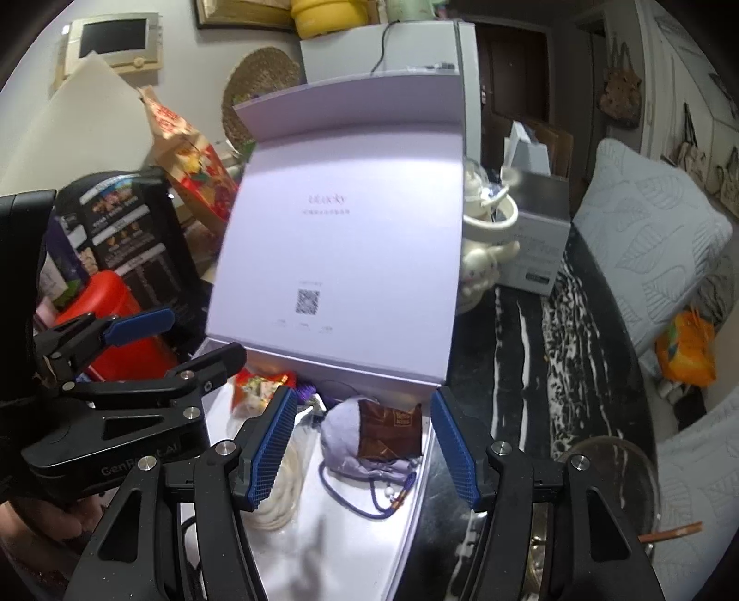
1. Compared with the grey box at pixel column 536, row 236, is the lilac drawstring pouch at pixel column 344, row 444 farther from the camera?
Nope
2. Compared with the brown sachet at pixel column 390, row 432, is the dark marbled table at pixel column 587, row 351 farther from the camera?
Yep
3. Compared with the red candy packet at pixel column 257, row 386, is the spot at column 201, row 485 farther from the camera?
Nope
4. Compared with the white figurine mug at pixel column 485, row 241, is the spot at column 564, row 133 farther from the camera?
Yep
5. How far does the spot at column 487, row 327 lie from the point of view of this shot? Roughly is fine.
Approx. 29 centimetres
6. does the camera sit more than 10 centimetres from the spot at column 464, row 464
Nope
